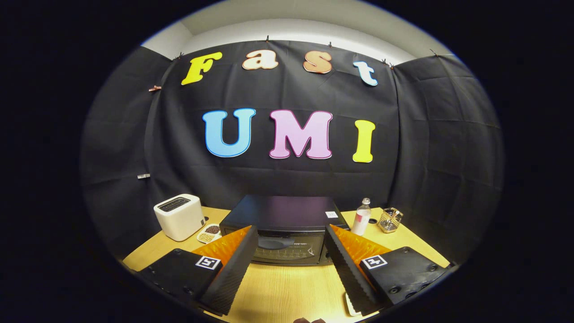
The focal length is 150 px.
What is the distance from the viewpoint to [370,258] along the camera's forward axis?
0.06m

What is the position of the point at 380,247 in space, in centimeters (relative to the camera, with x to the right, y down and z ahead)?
(6.8, 7.0, 8.0)

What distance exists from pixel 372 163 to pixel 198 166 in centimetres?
108.2

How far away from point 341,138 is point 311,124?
0.20 m

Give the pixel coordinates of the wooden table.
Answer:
[287, 287]

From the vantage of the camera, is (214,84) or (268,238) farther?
(214,84)

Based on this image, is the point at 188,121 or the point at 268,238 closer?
the point at 268,238

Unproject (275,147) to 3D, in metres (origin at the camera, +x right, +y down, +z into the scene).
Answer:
(-0.083, -0.125, 0.789)

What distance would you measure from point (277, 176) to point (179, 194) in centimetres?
65.0

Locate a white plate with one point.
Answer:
(350, 309)

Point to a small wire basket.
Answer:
(389, 220)

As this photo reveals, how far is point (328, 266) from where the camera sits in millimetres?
344

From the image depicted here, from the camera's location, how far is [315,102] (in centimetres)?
77.9

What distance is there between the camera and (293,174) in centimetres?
81.6

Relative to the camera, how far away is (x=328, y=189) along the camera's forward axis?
0.85 metres

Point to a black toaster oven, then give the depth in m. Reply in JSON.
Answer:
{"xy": [283, 211], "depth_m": 0.404}

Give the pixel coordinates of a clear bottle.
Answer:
[361,218]

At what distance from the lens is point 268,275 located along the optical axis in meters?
0.30

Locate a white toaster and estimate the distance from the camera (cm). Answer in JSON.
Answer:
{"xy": [180, 216], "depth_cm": 37.7}

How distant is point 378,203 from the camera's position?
0.93 metres

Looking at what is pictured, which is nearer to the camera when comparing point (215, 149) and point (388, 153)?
point (215, 149)

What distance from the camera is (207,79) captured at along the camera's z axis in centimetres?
66.5

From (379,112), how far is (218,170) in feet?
3.71
